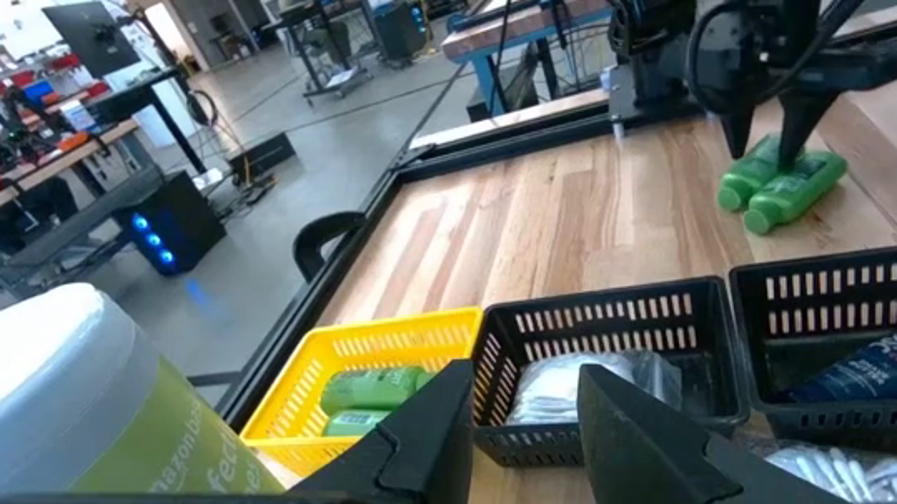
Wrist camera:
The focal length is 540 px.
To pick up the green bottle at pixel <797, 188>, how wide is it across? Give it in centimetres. 4
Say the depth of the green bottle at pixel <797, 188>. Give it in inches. 16
